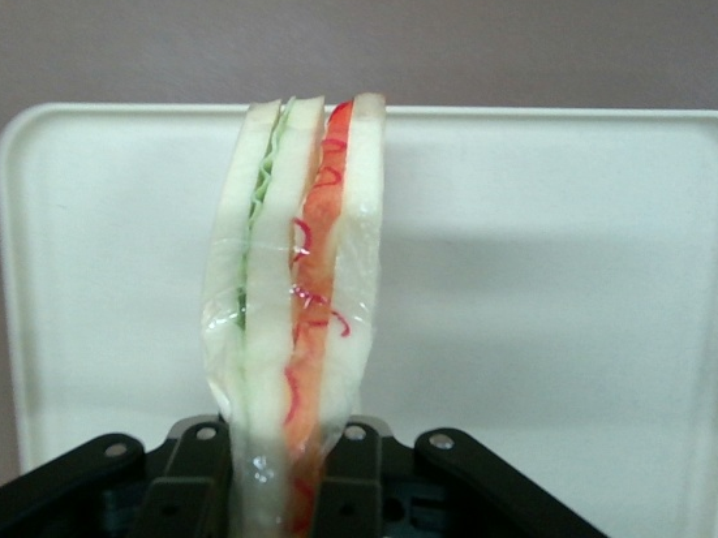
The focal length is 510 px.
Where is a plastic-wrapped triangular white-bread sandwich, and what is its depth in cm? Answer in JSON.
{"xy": [292, 261], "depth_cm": 12.1}
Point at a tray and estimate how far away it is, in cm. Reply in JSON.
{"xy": [559, 323], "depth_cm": 26.6}
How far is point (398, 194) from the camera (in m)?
0.26
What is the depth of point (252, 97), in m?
0.25
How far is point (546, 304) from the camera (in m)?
0.26
